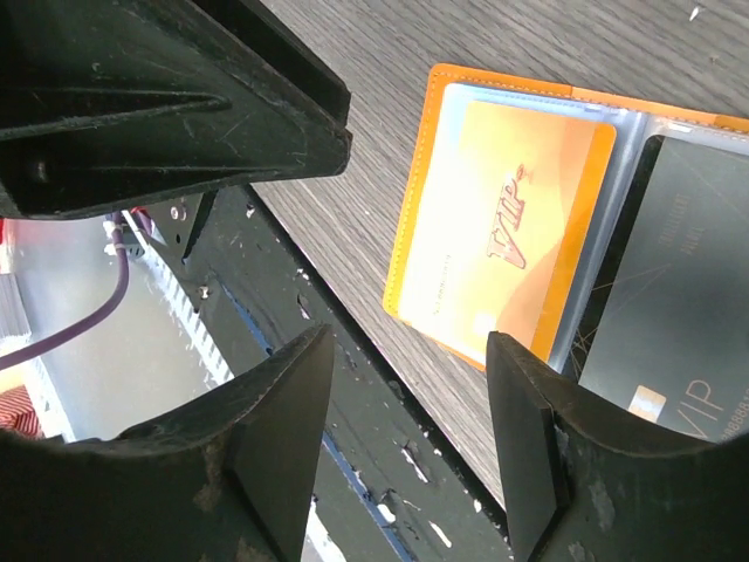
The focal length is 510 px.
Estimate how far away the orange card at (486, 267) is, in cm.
18.2
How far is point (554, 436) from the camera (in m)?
0.08
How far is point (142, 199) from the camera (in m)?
0.13
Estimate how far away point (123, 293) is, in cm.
35.4
